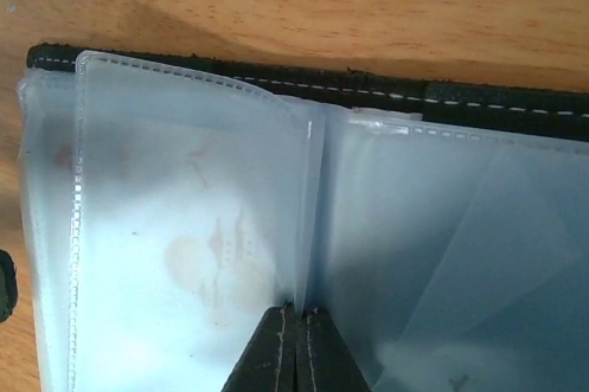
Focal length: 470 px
gripper-frame vertical shift to the faint reddish blotch at pixel column 201, row 254 ... 1.4 centimetres up
the faint reddish blotch at pixel column 201, row 254 sideways distance from gripper ... 1.9 centimetres to the left
the faint reddish blotch at pixel column 201, row 254 depth value ... 9.6 centimetres
